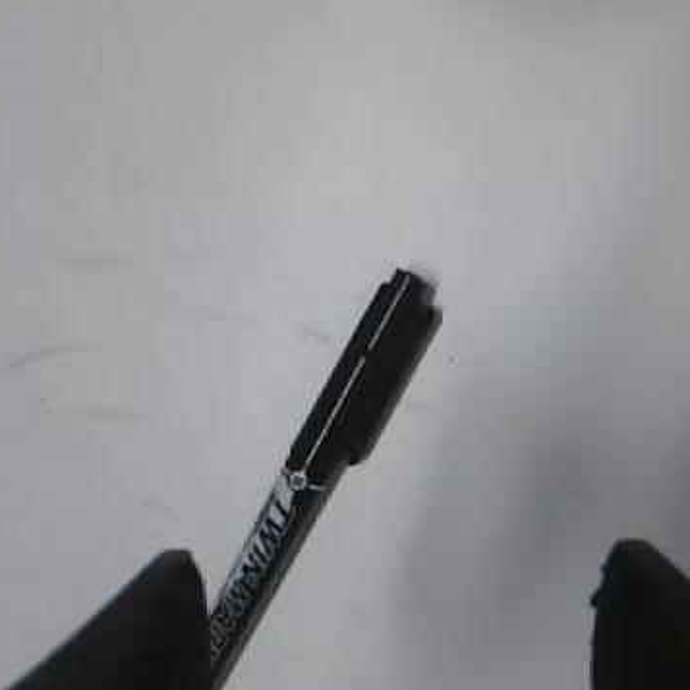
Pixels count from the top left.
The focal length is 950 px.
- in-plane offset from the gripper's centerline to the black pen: Left 0.4 centimetres and up 1.1 centimetres.
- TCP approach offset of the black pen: 6.3 centimetres.
